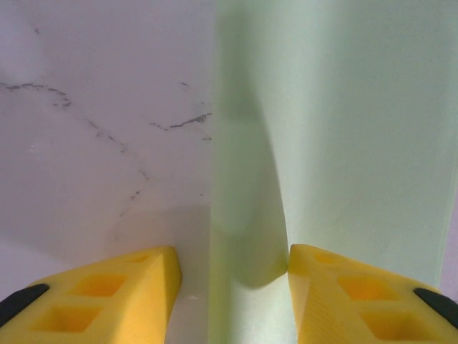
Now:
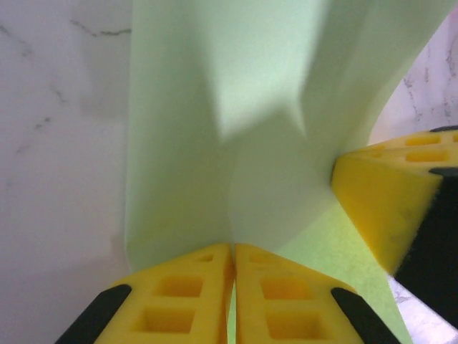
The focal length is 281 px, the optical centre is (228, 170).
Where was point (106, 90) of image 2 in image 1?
[176, 167]
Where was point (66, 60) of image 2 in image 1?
[148, 150]
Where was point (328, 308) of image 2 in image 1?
on the gripper
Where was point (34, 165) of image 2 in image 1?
[131, 224]
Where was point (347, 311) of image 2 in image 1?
on the gripper
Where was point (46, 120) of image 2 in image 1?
[137, 192]
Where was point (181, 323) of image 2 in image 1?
on the gripper
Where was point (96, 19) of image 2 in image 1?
[166, 118]
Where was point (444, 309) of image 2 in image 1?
moved
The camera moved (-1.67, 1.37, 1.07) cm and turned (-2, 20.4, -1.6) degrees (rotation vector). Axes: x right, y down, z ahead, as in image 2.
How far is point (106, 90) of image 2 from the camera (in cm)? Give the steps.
Same point in image 1: (176, 167)
Lens distortion: small
Without the rotation = (176, 167) rotated by (2, -20.4, 1.6) degrees = (60, 153)
Disparity in y = 153 - 90 = 63 px
Pixels from centre = 153 - 170 = -17 px
Depth = (focal length · move down - pixels from centre · move ahead) / disparity = (281 · 1.37 - (-17) · 1.07) / 63 = (384.97 - (-18.19)) / 63 = 403.16 / 63 = 6.4 cm
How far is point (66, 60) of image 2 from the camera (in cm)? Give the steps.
Same point in image 1: (148, 150)
Lens distortion: small
Without the rotation = (148, 150) rotated by (2, -20.4, 1.6) degrees = (22, 131)
Disparity in y = 131 - 60 = 71 px
Pixels from centre = 131 - 170 = -39 px
Depth = (focal length · move down - pixels from centre · move ahead) / disparity = (281 · 1.37 - (-39) · 1.07) / 71 = (384.97 - (-41.73)) / 71 = 426.7 / 71 = 6.0 cm
